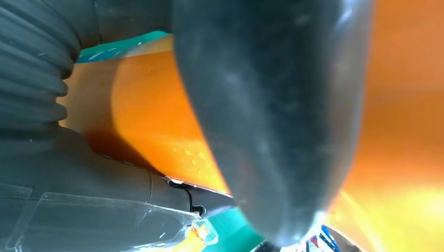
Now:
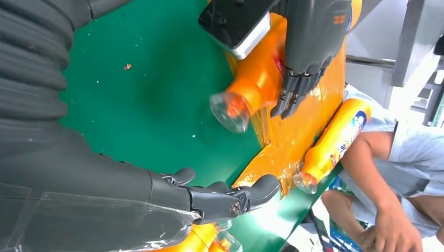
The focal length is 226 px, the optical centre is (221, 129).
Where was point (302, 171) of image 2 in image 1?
hidden
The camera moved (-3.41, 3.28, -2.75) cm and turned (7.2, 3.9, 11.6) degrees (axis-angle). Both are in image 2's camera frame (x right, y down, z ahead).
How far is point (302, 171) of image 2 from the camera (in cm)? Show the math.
In image 1: hidden, so can't triangulate
Depth by eye ≈ 55.3 cm
